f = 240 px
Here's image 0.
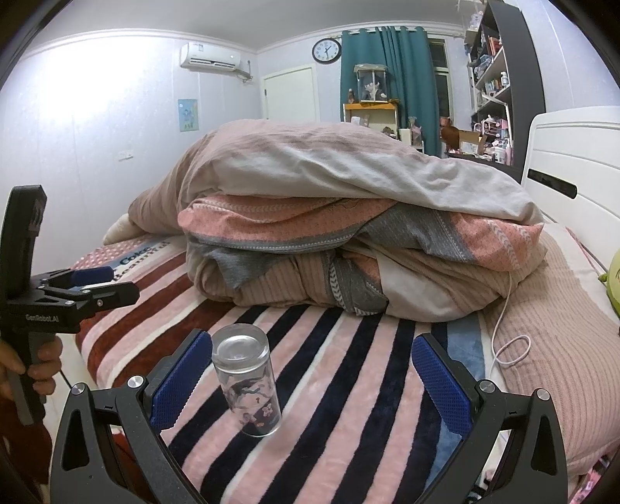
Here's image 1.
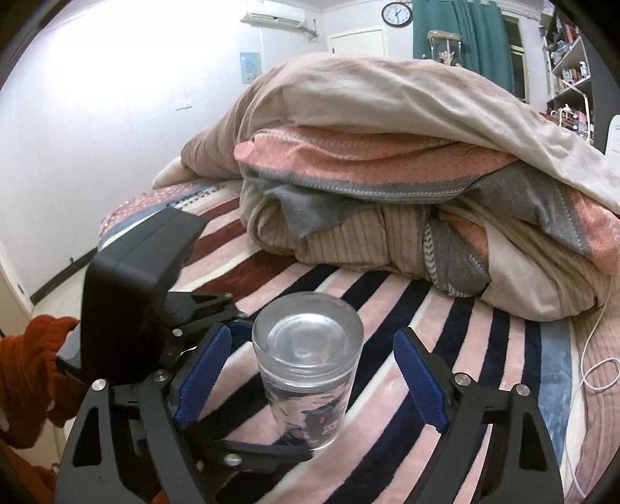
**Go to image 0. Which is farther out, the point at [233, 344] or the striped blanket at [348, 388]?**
the striped blanket at [348, 388]

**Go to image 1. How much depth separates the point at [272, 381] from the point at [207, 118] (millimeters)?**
1761 millimeters

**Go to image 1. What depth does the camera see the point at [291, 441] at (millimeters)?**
156 millimeters

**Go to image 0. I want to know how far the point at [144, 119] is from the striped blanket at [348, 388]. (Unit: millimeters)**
2693 millimeters

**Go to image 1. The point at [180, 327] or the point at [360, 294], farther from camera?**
the point at [360, 294]

